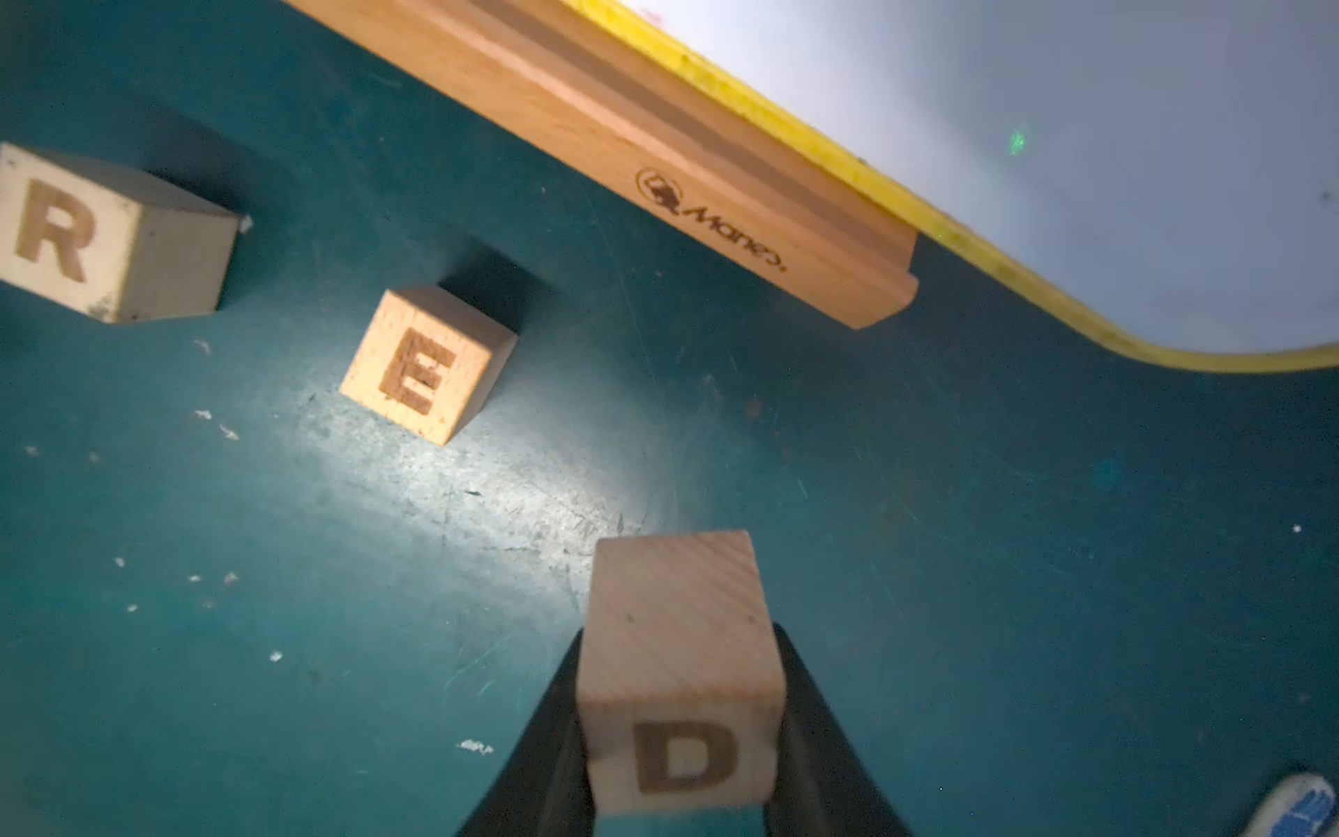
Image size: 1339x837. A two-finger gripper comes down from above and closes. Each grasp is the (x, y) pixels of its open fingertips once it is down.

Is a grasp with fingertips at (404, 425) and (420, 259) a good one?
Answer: Yes

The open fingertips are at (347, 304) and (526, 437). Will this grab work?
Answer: Yes

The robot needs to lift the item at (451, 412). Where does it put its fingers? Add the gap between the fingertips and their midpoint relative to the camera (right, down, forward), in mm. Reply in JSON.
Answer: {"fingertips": [[368, 308], [527, 402]], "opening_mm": 53, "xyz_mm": [-67, -14, 146]}

